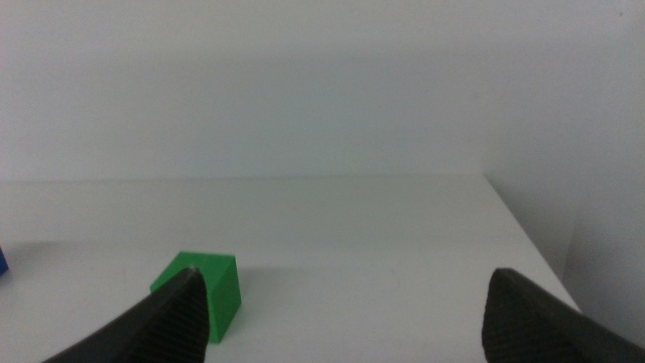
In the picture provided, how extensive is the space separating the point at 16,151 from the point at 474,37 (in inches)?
25.13

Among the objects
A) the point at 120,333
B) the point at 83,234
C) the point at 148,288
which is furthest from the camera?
the point at 83,234

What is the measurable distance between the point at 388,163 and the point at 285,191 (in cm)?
15.3

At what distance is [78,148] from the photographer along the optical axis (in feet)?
2.096

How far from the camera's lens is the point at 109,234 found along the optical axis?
52.0 centimetres

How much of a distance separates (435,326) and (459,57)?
14.19 inches

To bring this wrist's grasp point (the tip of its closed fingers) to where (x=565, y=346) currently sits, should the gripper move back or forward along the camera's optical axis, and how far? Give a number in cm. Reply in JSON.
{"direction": "back", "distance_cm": 3.5}

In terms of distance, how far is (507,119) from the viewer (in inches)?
24.40

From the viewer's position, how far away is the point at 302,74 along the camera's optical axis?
1.945 ft

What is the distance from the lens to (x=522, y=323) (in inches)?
3.90

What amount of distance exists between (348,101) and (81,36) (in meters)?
0.348

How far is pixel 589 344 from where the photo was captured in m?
0.080

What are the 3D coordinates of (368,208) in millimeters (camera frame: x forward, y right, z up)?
(558, 64, -30)

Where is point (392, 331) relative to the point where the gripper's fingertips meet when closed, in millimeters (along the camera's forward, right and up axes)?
(248, 54, -86)

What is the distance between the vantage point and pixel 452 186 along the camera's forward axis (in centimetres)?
61.1

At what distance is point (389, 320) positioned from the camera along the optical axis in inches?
14.93

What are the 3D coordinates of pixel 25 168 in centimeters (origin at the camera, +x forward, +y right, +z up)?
(65.3, -41.4, 2.1)

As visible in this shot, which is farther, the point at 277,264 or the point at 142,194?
the point at 142,194

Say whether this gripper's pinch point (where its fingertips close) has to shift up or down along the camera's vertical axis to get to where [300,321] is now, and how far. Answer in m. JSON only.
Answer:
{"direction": "down", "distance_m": 0.082}

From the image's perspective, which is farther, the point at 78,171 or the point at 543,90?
the point at 78,171

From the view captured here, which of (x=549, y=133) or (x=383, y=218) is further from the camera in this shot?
(x=549, y=133)

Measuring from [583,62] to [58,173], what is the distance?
72.7 cm

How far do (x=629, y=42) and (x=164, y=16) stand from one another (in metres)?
0.571

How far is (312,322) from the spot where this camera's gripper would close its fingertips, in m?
0.273

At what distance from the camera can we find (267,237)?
1.647ft

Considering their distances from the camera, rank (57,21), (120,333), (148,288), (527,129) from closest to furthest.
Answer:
(120,333) → (148,288) → (57,21) → (527,129)

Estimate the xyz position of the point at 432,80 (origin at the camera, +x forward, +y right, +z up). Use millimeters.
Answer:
(597, 153, 136)
